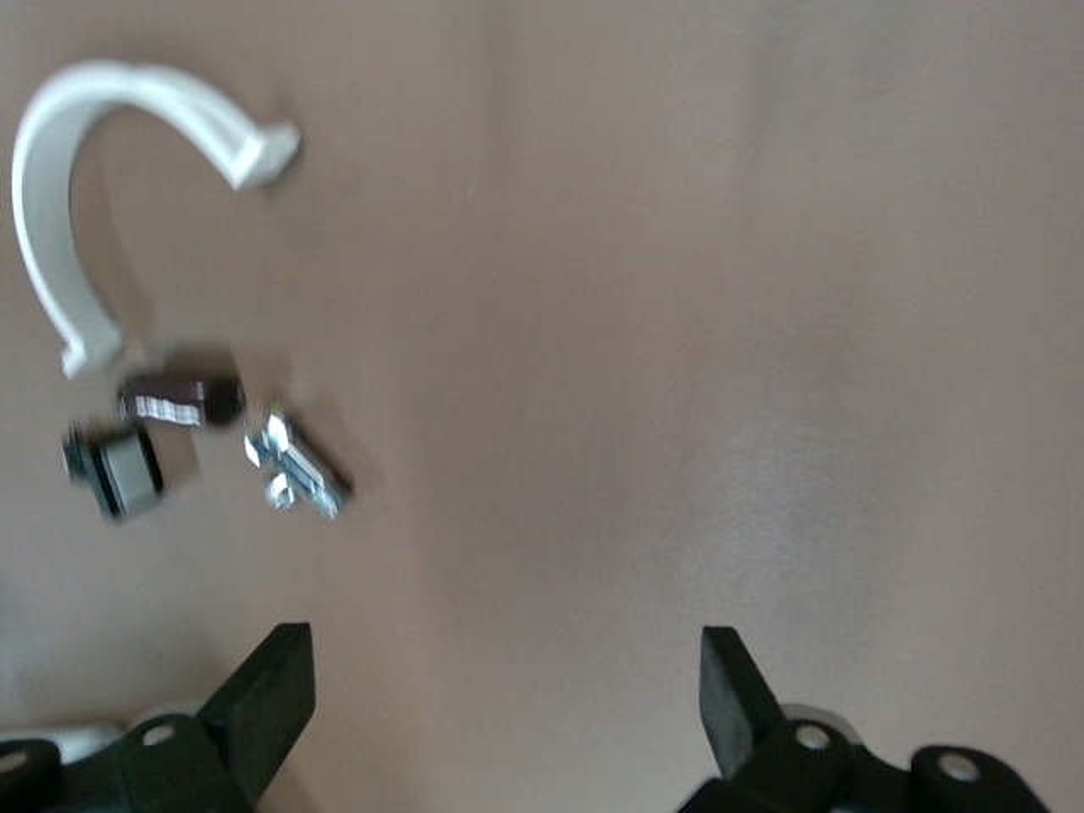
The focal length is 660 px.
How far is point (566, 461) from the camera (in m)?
0.32
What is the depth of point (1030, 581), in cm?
27.3
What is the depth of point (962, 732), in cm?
31.0
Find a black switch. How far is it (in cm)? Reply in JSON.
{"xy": [116, 471], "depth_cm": 38.7}
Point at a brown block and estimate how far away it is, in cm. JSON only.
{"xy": [178, 398], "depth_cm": 34.3}
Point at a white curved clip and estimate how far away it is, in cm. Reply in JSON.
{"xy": [44, 204], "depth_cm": 33.7}
